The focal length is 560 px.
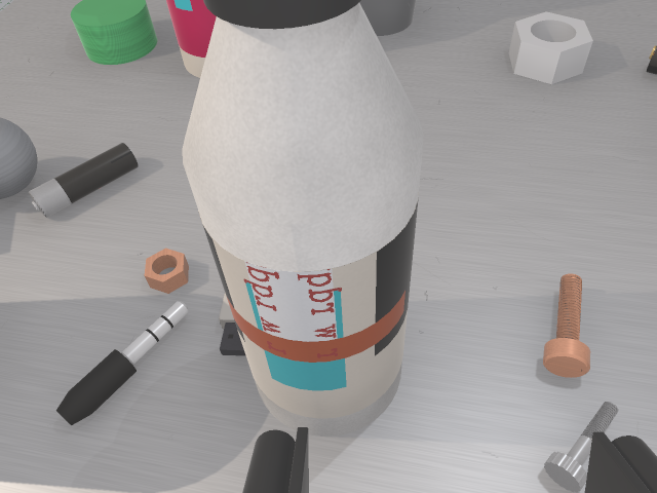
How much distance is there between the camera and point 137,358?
20.7cm

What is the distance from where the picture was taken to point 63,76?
34.8 cm

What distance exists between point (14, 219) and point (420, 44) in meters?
0.251

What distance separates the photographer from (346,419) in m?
0.181

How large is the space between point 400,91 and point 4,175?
0.707ft

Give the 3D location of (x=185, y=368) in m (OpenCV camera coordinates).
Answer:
(-0.054, 0.046, 0.210)

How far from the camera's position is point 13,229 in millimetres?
263

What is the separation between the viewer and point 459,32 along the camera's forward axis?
0.357 meters

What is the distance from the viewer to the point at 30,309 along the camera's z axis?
0.760ft

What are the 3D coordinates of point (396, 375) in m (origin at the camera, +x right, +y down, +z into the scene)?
(0.023, 0.043, 0.186)

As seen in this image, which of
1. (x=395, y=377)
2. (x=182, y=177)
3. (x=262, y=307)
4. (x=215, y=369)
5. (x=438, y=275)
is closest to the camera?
(x=262, y=307)

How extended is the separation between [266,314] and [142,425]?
3.54 inches

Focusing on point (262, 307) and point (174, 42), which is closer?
point (262, 307)

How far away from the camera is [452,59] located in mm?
337

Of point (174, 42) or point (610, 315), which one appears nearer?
point (610, 315)

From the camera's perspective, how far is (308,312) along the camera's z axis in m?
0.132

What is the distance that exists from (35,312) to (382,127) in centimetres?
18.7

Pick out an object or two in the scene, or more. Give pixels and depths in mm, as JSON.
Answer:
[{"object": "plug", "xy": [115, 369], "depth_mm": 199}, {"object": "nut", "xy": [162, 264], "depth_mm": 239}, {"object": "battery", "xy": [83, 180], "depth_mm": 266}, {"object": "cylinder", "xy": [114, 30], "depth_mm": 338}, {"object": "bolt", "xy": [579, 452], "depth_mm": 174}, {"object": "bottle", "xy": [308, 203], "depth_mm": 107}]
